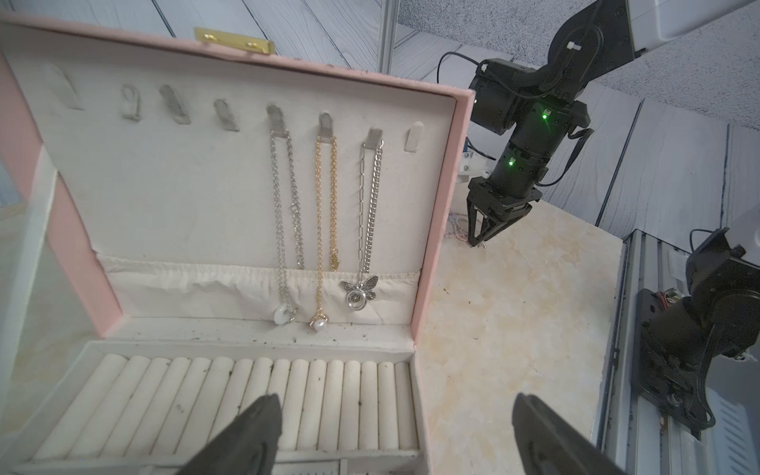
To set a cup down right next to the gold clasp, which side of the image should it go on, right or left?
left
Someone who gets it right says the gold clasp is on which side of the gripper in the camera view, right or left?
left
